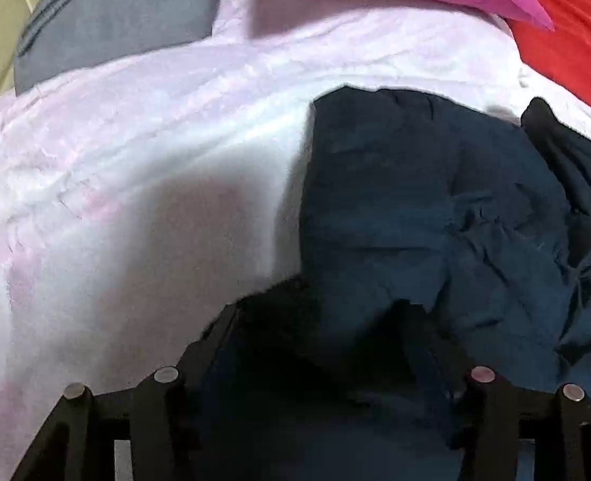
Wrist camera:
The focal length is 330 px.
Query: How much depth separates the spot at x=590, y=198 from the spot at x=86, y=21? Measure in centimetres.
Result: 6.7 cm
Query: Work out whether the spot at x=542, y=105 or the spot at x=495, y=304 is the more distant one.
Result: The spot at x=542, y=105
Query: Is the spot at x=154, y=121 nearer the camera than the spot at x=288, y=292, or is it the reverse?
Result: The spot at x=288, y=292
Query: The spot at x=100, y=157: more than 10 cm from the lens or not?
Result: Yep
Query: I need the actual distance from the spot at x=495, y=304 to the spot at x=154, y=121, not the on-screen one. Measure in centimetres.
Result: 25.6 cm
Query: If I drew a straight line from the spot at x=590, y=198 to the spot at x=86, y=21, how long would it be? Measure in centimetres.
Result: 54.1 cm
